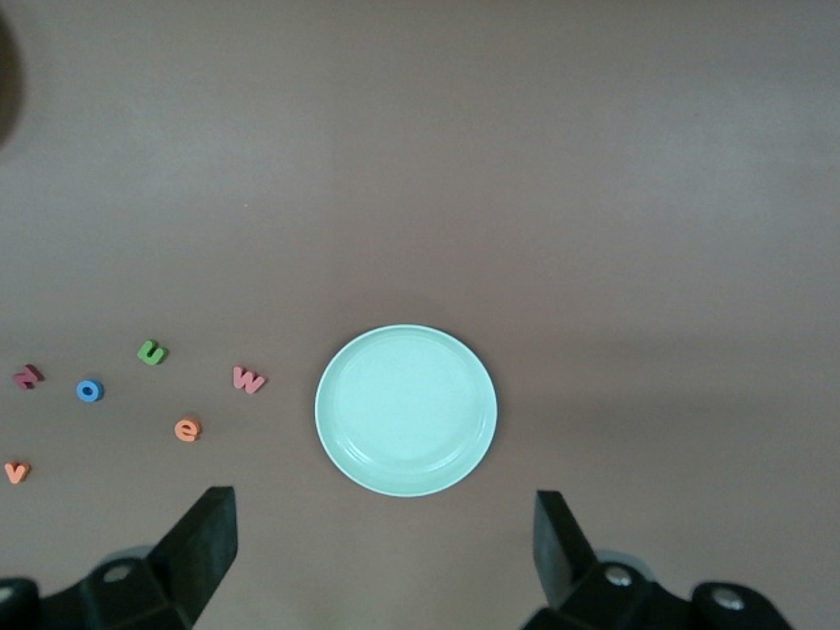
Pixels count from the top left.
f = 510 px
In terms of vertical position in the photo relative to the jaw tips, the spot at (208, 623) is further down.
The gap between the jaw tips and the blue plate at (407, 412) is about 16.3 inches.
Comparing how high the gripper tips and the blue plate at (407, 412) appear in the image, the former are lower.
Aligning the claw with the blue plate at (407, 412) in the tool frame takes 0.1 inches to the left and 3.8 inches down.
